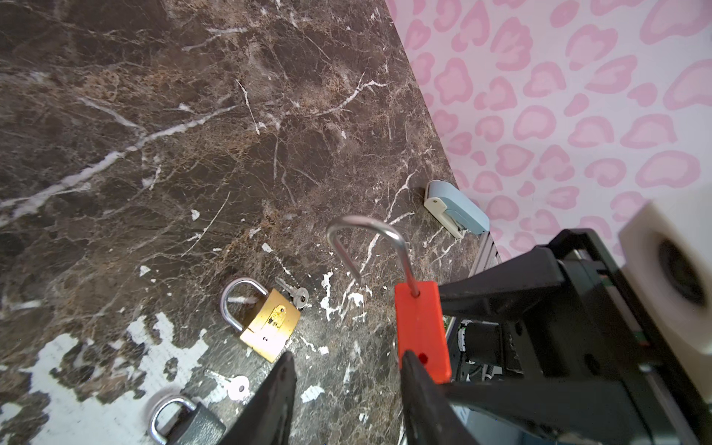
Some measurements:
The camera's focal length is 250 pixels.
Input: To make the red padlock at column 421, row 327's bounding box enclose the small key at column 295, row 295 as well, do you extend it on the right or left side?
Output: left
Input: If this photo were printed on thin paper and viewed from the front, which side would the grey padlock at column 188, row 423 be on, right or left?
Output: left
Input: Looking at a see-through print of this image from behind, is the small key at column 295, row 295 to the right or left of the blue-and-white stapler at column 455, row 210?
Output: right
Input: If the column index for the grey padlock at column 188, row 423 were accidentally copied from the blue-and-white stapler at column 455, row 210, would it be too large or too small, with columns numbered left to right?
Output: too large
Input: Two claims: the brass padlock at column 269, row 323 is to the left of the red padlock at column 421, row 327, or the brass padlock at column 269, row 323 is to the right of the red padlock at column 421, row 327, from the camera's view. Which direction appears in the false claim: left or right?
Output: right
